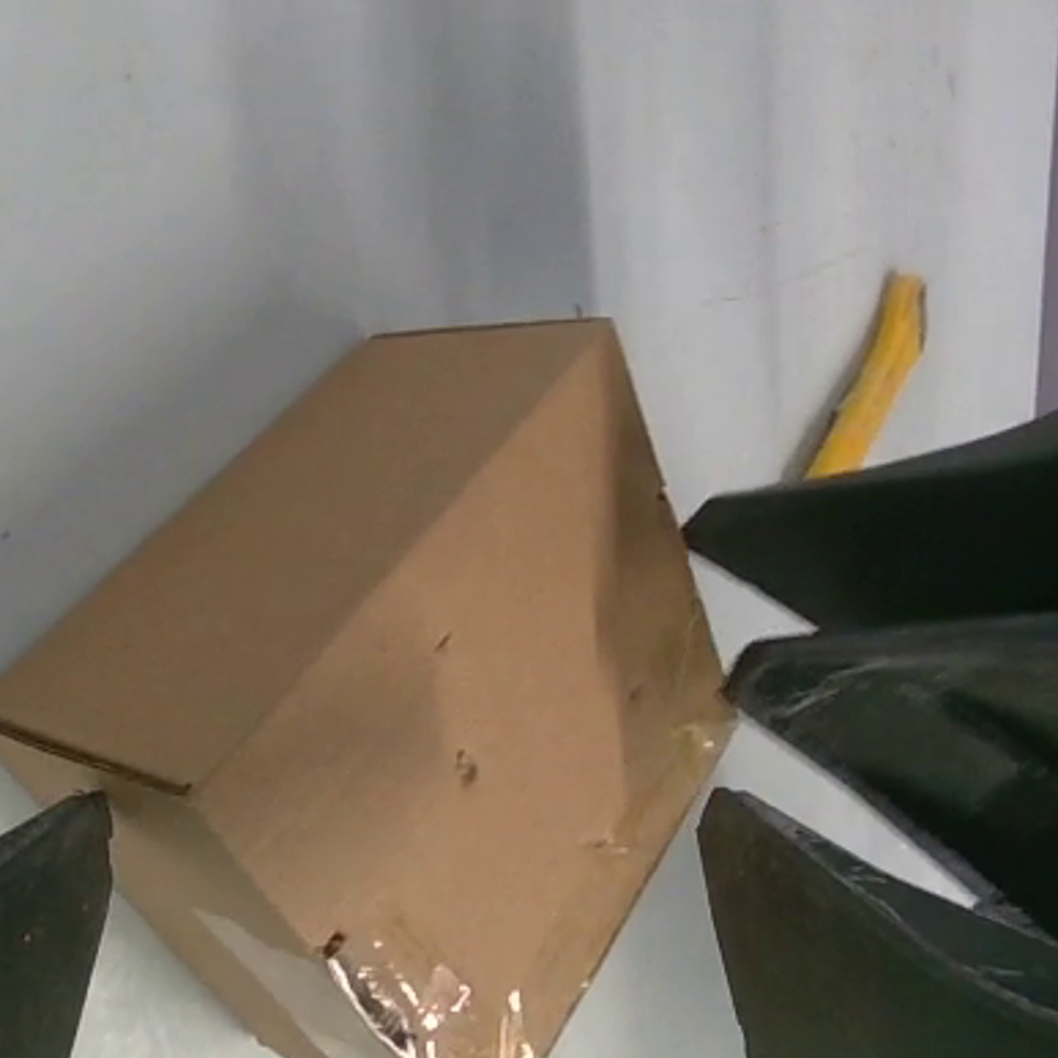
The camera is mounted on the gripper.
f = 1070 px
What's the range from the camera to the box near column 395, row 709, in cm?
Approximately 15.4 cm.

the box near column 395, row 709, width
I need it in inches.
Looks like 4.8 in.

